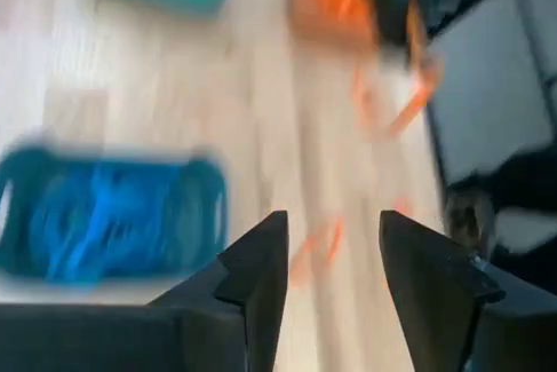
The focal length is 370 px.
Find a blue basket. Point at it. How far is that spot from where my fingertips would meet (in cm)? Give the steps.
Where the fingertips would meet: at (335, 234), depth: about 11.0 cm
Blue basket: at (36, 172), depth: about 26.8 cm
Forward = object depth - fingertip depth = 26.8 - 11.0 = 15.8 cm
Right of the fingertips: about -20.4 cm
Down from the fingertips: about -1.7 cm
Total distance = sqrt(forward^2 + right^2 + down^2) = sqrt(15.8^2 + (-20.4)^2 + (-1.7)^2) = 25.9 cm
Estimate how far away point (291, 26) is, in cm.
44.4
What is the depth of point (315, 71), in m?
0.439
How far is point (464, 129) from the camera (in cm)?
171.4
